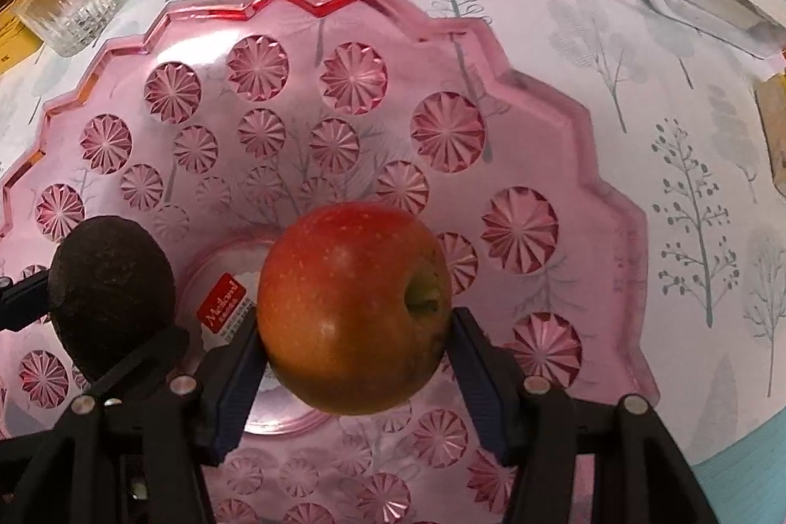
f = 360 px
open gripper how much for the apple?
5.4 cm
Report the depth value at the apple.
8.4 cm
